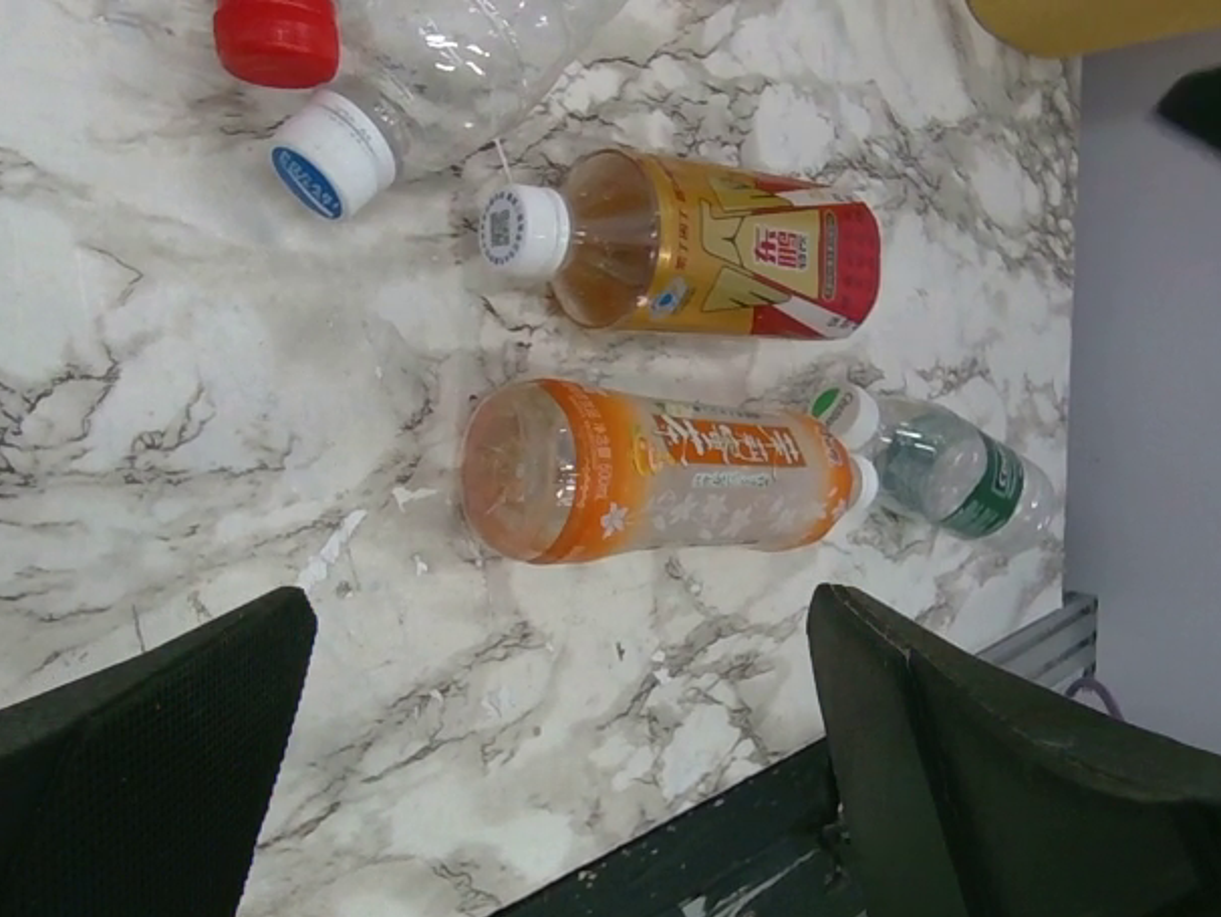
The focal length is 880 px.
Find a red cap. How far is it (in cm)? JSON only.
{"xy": [293, 59], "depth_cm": 23.3}
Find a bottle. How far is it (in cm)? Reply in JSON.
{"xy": [607, 472], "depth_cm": 28.8}
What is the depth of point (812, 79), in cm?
45.1
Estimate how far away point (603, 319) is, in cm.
31.8
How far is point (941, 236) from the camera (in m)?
0.556
